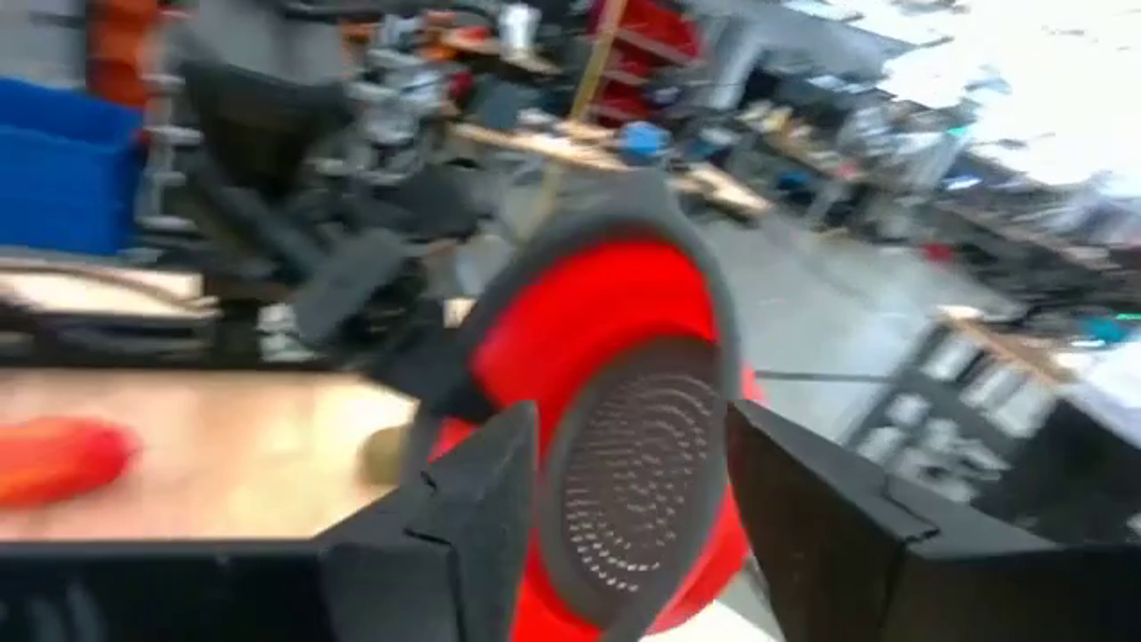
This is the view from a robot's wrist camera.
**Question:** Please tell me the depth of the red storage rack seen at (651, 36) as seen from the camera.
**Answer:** 207 in

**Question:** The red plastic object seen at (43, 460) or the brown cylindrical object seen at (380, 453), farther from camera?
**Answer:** the brown cylindrical object

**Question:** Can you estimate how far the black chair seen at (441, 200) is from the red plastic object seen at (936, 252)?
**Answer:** 234 in

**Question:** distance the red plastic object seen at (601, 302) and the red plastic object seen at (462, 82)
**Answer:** 86 in

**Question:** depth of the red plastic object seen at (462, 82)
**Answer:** 87 in

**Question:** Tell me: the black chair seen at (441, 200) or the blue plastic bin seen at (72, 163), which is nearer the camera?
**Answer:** the black chair

